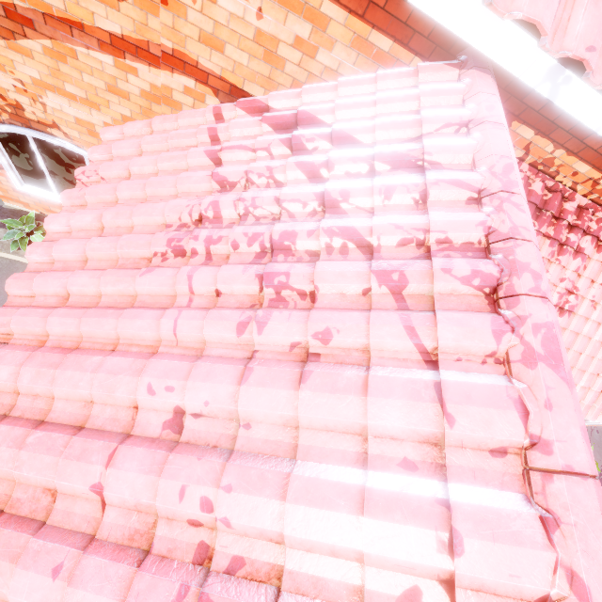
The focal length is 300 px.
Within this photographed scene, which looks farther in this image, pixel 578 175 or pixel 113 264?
pixel 578 175

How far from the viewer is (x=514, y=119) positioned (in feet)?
11.0

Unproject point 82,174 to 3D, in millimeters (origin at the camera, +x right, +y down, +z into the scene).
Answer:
(-2598, -1503, 3576)

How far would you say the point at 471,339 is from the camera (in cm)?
168

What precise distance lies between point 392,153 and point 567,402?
2033mm

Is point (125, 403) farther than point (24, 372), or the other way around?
point (24, 372)

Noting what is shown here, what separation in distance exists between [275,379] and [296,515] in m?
0.69

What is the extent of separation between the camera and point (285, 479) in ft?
5.25

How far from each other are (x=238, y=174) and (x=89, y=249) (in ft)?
5.22

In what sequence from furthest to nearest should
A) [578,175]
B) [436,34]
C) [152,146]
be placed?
[578,175], [152,146], [436,34]

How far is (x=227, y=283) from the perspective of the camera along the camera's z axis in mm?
2271

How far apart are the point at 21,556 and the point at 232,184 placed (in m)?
2.97

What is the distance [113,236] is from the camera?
2.91 metres

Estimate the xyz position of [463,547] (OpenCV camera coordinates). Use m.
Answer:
(0.70, 1.06, 1.29)

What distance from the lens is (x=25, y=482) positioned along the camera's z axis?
2004 mm

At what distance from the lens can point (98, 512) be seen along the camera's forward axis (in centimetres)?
183

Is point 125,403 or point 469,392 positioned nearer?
point 469,392

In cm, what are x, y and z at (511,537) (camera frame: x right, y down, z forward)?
(90, 101, 128)

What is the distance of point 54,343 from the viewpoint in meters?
2.53

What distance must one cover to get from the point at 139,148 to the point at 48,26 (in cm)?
133

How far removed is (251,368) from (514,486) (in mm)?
1478

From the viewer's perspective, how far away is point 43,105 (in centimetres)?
393

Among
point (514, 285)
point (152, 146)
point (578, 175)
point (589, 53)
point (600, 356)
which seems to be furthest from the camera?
point (600, 356)
